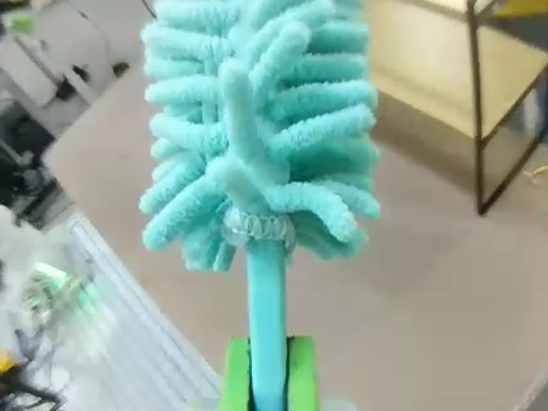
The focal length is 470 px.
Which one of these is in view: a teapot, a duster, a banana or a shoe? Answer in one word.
Duster
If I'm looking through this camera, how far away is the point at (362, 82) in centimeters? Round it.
11cm.
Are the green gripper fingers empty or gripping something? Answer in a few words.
Gripping something
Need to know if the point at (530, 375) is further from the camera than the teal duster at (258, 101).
Yep.
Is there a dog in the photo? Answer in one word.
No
